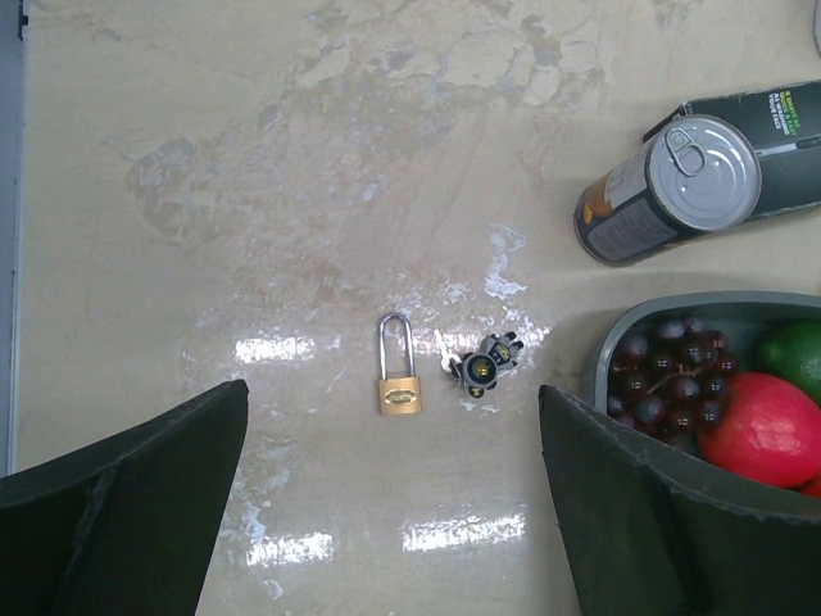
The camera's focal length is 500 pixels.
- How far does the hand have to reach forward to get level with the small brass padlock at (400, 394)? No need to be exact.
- around 12 centimetres
